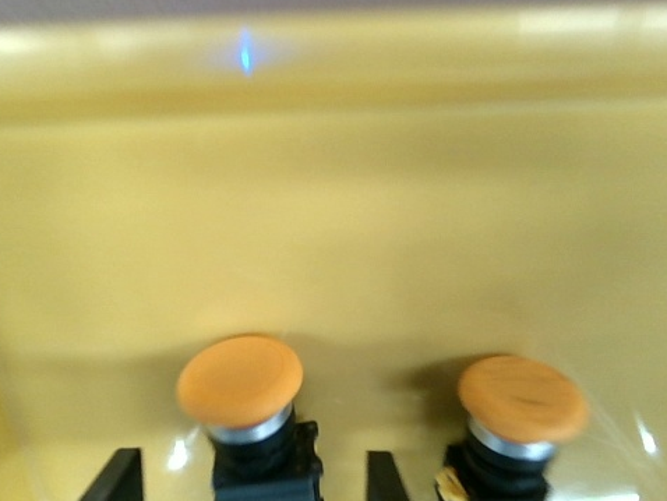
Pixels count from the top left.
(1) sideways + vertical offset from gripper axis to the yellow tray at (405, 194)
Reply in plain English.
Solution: To line the gripper up with the yellow tray at (405, 194) in its own frame, it should move 45mm right and 85mm up.
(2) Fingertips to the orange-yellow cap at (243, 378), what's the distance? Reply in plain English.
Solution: About 30mm.
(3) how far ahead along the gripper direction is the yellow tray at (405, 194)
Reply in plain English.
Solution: Something like 12mm.
